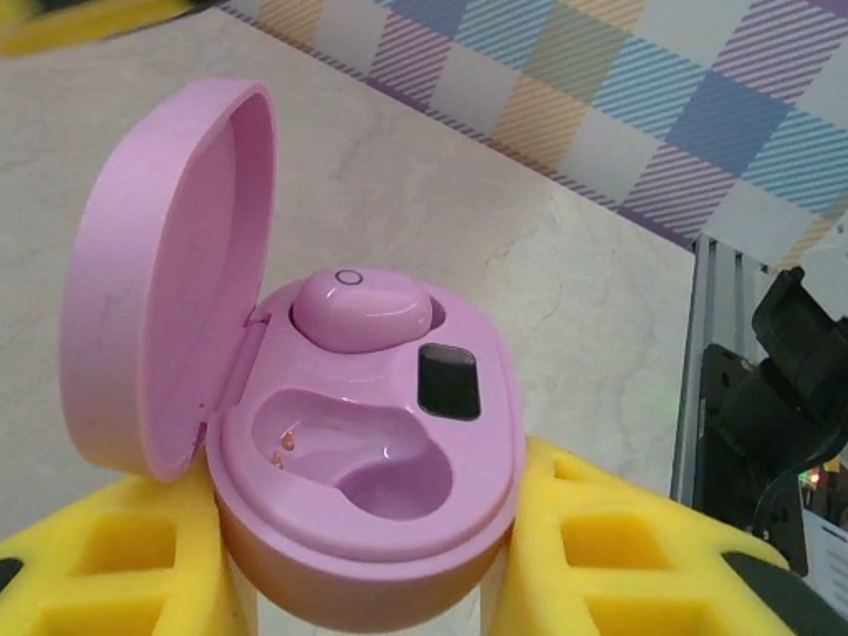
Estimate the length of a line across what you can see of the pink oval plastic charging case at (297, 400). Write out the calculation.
True size ≈ 5.5 cm
Edge pixels: (94, 189), (474, 583)
Size in the image = √((474 - 94)² + (583 - 189)²) = 547 px
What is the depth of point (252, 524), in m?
0.066
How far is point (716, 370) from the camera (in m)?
0.530
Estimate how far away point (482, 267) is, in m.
0.561
